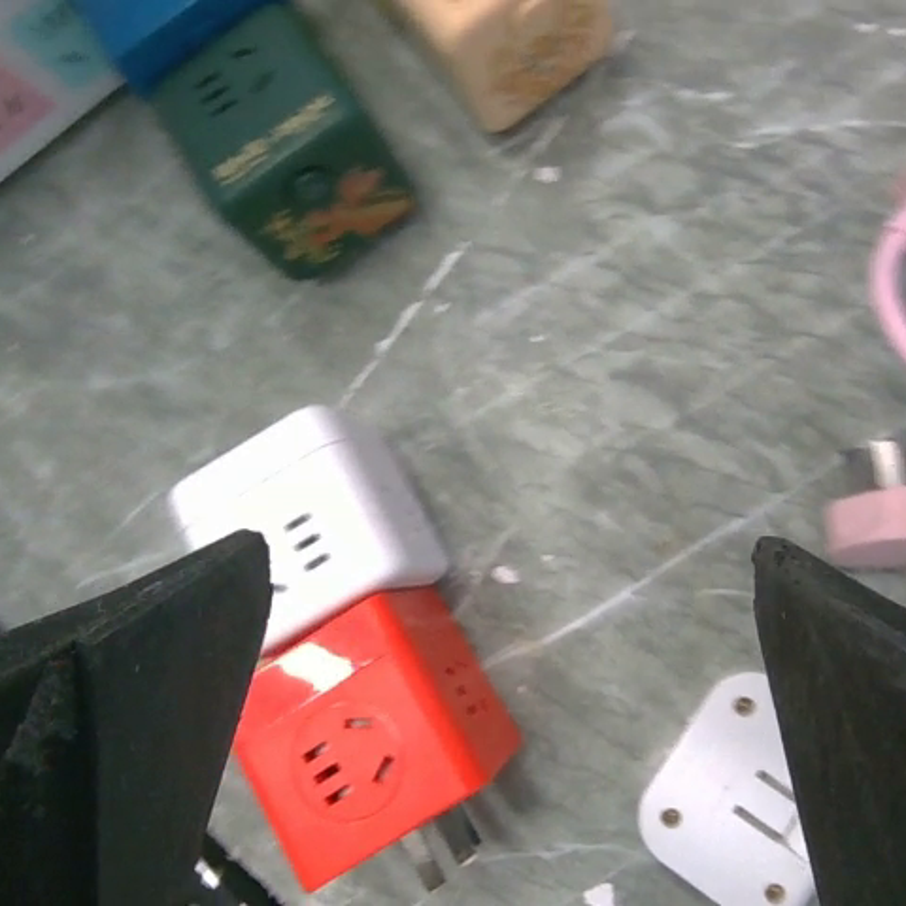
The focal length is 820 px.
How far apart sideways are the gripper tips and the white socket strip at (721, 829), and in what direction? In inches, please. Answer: Approximately 2.4 inches right.
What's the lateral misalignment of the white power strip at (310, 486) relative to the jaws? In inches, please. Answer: Around 2.3 inches left.
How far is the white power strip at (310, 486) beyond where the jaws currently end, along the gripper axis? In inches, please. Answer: Estimated 2.3 inches.
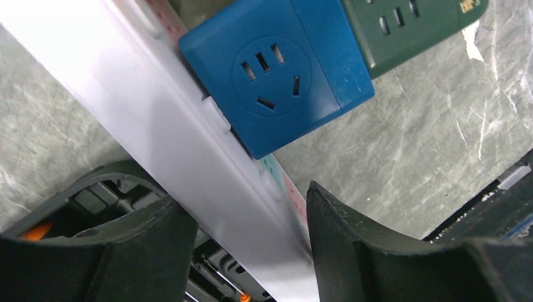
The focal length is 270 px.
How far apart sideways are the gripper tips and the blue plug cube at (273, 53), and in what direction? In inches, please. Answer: Approximately 0.3 inches right.
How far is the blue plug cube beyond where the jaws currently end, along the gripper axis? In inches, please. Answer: Estimated 0.4 inches.
